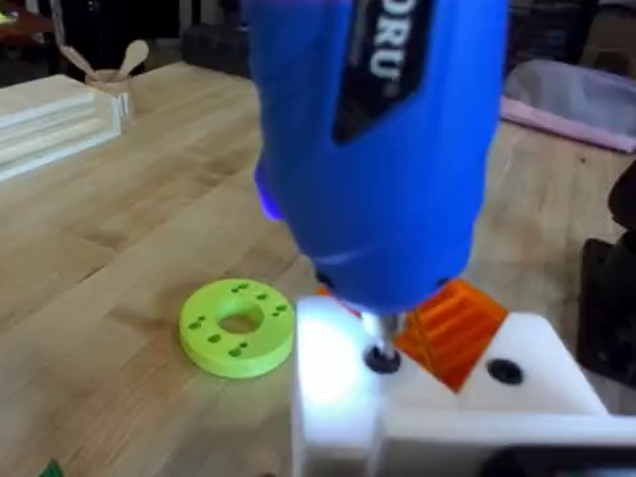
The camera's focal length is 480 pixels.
Q1. Estimate the camera's range to the surface at (533, 276).
A1. 0.504 metres

Q2. I'd like the distance from the camera to the surface at (615, 383).
A2. 0.395 metres

Q3. From this vantage point, how far off is the surface at (96, 96)?
A3. 0.591 metres

Q4. What's the distance to the surface at (98, 231) from the camera position?
A4. 0.457 metres

Q5. How far does the surface at (277, 316) lie from the point of view of this shot?
A5. 0.375 metres

Q6. From where this photo was taken, how far away is the surface at (11, 54)?
A6. 3.157 metres

Q7. Estimate how far the surface at (69, 203) lies from the surface at (277, 316) in the physical scene.
A7. 0.273 metres

